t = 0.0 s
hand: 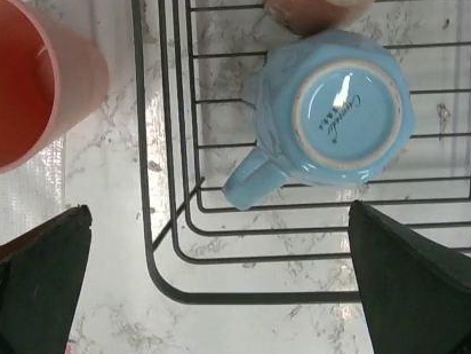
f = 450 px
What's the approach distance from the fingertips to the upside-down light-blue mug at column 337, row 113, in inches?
2.3 inches.
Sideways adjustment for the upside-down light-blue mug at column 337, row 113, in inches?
2.0 inches to the right.
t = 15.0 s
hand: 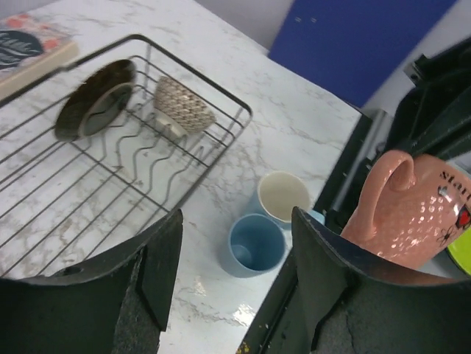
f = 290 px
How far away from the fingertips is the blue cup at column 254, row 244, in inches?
12.2 inches.
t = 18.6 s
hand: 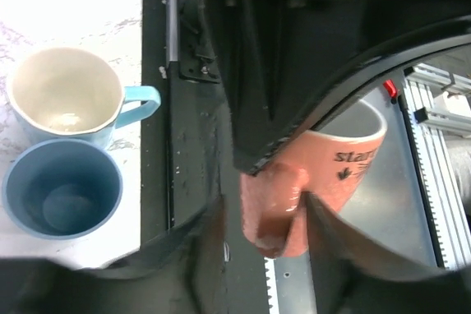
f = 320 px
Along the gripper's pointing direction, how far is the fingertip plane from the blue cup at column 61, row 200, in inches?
3.7 inches.
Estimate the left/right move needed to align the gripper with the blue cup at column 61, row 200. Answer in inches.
8.2 inches to the left.
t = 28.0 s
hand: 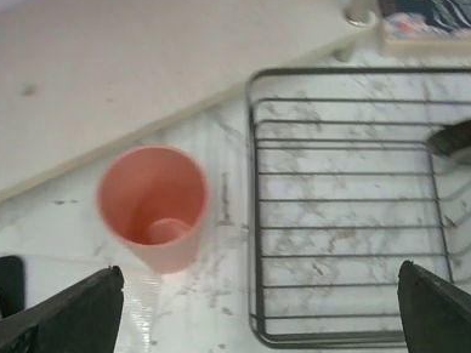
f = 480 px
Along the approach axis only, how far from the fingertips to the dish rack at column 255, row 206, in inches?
9.8 inches.
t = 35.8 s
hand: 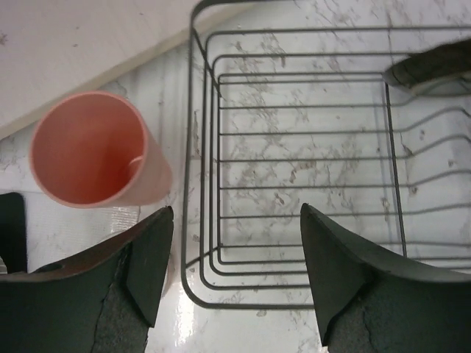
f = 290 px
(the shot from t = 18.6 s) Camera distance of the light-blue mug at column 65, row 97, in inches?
12.8 inches.
